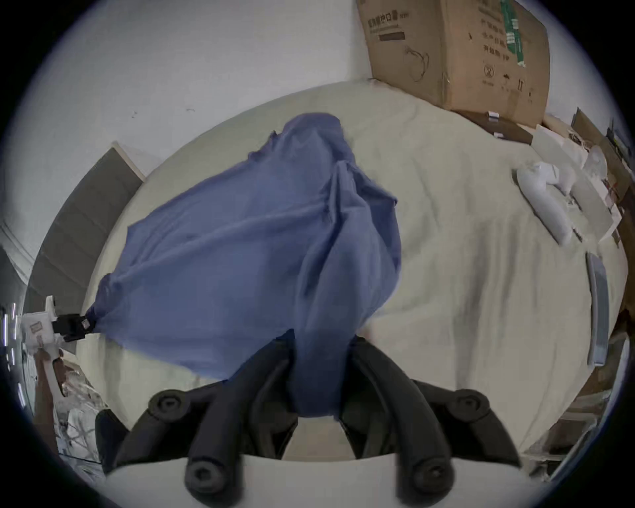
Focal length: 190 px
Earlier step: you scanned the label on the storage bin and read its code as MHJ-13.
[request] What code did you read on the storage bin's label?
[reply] The code was MHJ-13.
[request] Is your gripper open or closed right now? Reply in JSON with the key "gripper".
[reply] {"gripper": "open"}
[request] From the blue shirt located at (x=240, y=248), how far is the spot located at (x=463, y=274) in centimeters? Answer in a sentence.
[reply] A string stretched from the blue shirt located at (x=240, y=248) to the spot located at (x=463, y=274) would measure 21.9cm.
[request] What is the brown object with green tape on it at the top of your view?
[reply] It is a cardboard box.
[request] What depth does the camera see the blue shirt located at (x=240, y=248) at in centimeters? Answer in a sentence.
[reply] From the look of it, the blue shirt located at (x=240, y=248) is 18.9cm from the camera.
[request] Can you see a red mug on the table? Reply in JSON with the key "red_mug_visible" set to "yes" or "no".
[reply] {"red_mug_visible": "no"}
